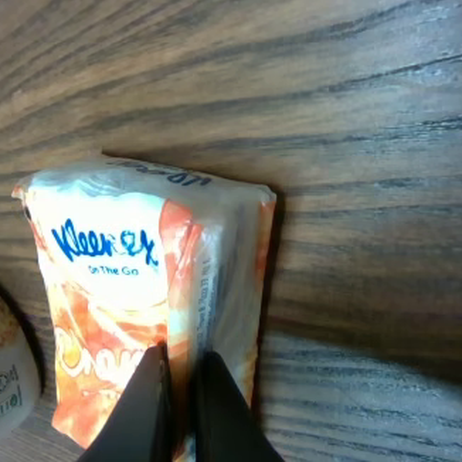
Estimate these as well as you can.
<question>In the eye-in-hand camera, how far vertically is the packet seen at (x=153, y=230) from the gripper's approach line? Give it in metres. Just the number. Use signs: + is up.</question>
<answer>0.031</answer>
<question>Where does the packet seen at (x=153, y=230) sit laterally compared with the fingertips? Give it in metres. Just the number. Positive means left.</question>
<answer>0.006</answer>
